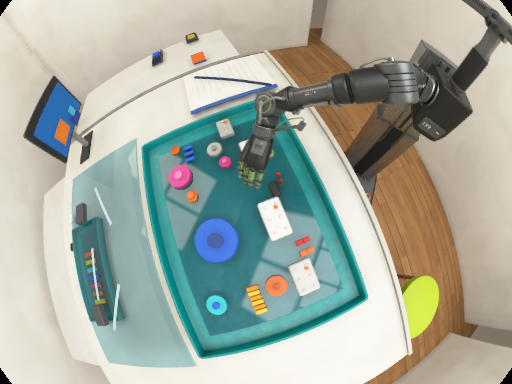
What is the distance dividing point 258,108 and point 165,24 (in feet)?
6.627

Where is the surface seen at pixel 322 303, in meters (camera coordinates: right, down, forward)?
(0.238, 0.400, 0.560)

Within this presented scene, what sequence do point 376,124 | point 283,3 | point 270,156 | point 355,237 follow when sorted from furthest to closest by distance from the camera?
point 283,3
point 376,124
point 355,237
point 270,156

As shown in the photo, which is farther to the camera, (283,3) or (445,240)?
(283,3)

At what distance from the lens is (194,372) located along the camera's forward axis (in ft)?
1.596

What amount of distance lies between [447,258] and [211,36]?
309.1cm

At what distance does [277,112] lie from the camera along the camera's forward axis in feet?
1.399

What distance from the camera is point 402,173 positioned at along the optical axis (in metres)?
1.459

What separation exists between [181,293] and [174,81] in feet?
3.758

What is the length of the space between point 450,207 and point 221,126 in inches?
90.79

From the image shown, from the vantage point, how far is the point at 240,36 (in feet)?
5.725

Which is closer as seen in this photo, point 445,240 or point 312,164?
point 312,164

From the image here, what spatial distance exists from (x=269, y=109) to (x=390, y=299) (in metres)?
0.831

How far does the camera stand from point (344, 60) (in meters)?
1.987

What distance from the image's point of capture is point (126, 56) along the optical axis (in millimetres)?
1361

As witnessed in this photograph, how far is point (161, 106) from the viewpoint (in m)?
0.882

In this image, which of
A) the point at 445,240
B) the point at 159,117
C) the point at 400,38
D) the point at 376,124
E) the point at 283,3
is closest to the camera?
the point at 376,124

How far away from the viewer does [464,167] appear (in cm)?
94.1

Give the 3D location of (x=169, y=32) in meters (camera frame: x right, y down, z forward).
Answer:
(-0.946, -1.744, 1.361)

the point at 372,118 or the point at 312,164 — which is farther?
the point at 372,118

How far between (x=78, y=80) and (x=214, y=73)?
2006 mm

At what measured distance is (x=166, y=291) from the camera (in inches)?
23.74

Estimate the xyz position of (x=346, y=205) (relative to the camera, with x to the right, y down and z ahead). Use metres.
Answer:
(0.352, 0.053, 0.670)
